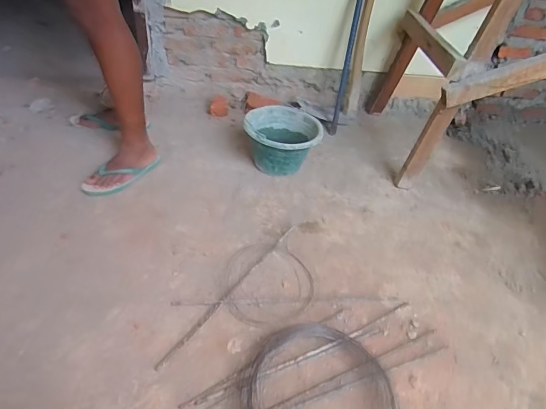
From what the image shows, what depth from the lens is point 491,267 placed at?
109.0 cm

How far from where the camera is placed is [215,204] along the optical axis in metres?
1.18

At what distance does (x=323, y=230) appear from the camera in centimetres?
113.9

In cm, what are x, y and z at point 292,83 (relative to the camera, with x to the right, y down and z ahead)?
(8.3, -52.1, 166.5)

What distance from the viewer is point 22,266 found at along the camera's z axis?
950 mm

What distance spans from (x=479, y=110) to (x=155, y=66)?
140.5 cm

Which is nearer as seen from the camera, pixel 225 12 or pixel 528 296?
pixel 528 296

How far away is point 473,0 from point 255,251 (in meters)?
1.20

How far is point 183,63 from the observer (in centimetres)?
158.4

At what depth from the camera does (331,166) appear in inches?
54.96

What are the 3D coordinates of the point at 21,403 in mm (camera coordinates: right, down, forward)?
(-457, 363, 707)

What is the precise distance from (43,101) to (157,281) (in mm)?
987

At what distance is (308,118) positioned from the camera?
1341mm

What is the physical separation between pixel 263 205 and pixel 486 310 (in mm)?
659

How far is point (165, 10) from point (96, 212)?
0.83m

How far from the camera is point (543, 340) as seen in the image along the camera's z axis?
929 mm

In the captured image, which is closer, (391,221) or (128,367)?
(128,367)

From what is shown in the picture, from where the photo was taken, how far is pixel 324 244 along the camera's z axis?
1089mm

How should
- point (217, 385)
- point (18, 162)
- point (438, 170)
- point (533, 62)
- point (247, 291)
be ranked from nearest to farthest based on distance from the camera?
point (217, 385), point (247, 291), point (533, 62), point (18, 162), point (438, 170)

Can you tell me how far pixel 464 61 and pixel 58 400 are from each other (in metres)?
1.24

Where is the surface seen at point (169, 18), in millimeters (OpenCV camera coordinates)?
(-395, -707, 1475)

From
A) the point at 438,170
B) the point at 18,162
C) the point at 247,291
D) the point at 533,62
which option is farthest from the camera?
the point at 438,170

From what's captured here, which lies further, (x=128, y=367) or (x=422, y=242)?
(x=422, y=242)
